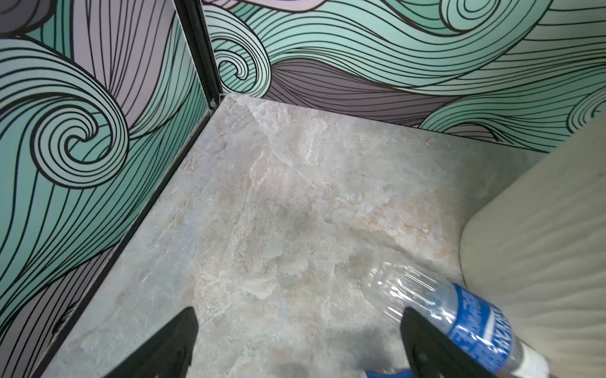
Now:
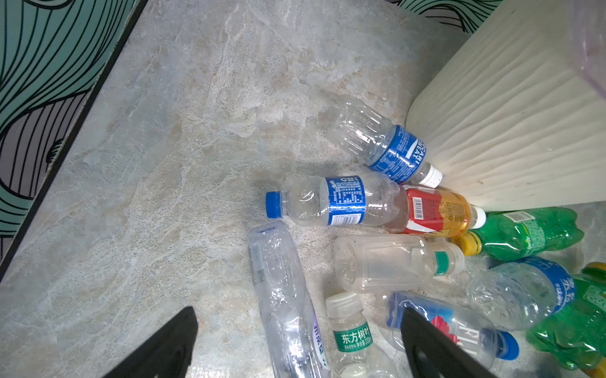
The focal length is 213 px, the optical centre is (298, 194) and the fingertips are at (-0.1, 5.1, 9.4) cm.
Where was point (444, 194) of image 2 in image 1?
out of view
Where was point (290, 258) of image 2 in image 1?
out of view
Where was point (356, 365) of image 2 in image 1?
out of view
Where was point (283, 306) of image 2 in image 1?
out of view
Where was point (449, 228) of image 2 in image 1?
out of view
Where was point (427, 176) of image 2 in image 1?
[523, 363]
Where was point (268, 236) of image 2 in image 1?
out of view
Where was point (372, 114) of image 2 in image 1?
[421, 276]
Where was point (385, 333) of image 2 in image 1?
out of view
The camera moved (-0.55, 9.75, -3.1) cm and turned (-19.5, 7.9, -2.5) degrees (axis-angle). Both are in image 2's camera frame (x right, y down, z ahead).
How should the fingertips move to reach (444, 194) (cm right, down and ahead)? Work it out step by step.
In image 1: out of view, so can't triangulate
Estimated depth ≈ 27.0 cm
Right of the camera = (x - centre x) * depth / focal length = (444 - 298) * 27.0 / 213 = 18.5 cm
Down from the camera = (y - centre y) * depth / focal length = (194 - 194) * 27.0 / 213 = 0.0 cm
From the fingertips = (right, down, depth) - fingertips = (18.5, 0.0, 27.0) - (-0.1, 5.1, 9.4) = (18.6, -5.1, 17.6) cm
Would the fingertips close on that exact spot? no
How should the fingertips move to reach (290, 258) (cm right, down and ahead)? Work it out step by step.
In image 1: out of view, so can't triangulate
Estimated depth ≈ 24.0 cm
Right of the camera ≈ -0.9 cm
Down from the camera ≈ 6.8 cm
From the fingertips = (right, down, depth) - fingertips = (-0.9, 6.8, 24.0) - (-0.1, 5.1, 9.4) = (-0.8, 1.7, 14.6) cm
Would the fingertips close on that exact spot? no
